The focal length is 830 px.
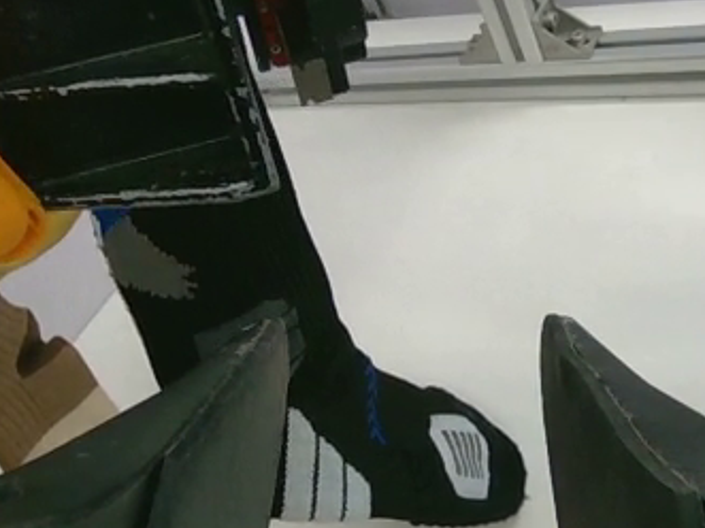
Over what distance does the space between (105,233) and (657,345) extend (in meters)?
0.34

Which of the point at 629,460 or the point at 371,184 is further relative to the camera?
the point at 371,184

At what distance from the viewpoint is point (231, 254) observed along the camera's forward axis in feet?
0.95

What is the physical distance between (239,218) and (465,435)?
0.679 feet

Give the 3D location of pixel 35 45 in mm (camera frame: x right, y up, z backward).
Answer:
(-53, 36, -140)

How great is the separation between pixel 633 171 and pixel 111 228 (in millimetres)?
427

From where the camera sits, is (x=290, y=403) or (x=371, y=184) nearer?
(x=290, y=403)

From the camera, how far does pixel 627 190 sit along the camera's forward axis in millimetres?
581

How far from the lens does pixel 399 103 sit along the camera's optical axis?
0.78 metres

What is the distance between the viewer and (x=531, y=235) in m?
0.59

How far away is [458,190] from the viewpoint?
2.156ft

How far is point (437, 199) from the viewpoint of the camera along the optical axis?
2.162 feet

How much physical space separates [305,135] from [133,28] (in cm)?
67.4

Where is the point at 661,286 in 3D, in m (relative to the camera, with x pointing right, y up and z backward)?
(0.194, -0.014, -0.512)

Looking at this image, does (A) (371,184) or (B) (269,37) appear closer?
(B) (269,37)

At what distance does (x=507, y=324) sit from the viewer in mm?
544

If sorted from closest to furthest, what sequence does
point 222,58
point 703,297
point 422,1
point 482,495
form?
point 222,58, point 482,495, point 703,297, point 422,1

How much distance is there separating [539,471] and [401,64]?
0.43 meters

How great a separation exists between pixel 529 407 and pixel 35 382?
285mm

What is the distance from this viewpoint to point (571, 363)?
0.392ft

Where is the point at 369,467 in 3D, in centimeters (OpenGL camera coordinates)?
(0.8, -9.1, -37.9)

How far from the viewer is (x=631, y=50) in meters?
0.63

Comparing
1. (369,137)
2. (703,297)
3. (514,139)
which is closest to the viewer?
(703,297)
